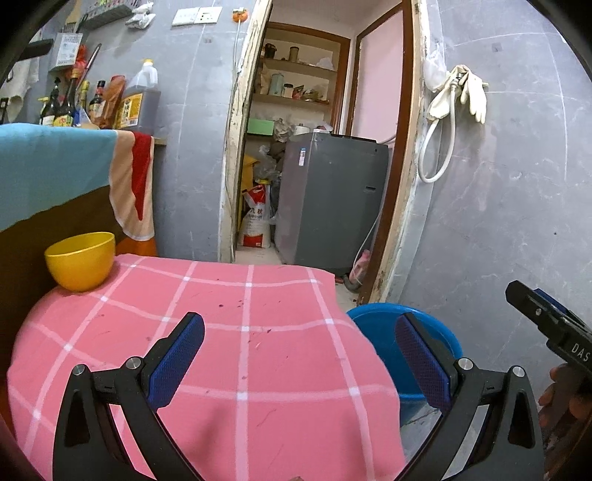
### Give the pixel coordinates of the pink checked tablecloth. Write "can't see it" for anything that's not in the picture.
(229, 333)

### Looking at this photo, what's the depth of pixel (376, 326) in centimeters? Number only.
49.8

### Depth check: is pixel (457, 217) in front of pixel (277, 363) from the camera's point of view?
nope

